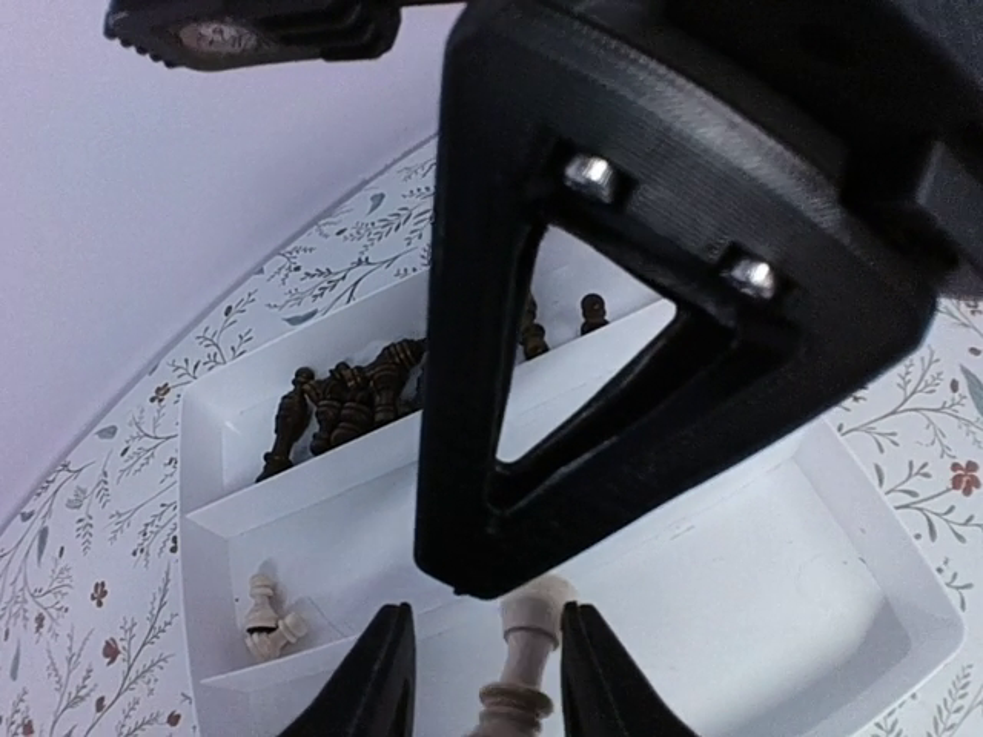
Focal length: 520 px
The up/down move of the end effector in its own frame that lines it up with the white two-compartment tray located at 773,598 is 2.4 inches down.
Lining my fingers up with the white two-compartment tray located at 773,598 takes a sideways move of 4.2 inches right.
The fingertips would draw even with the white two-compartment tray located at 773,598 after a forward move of 1.8 inches.
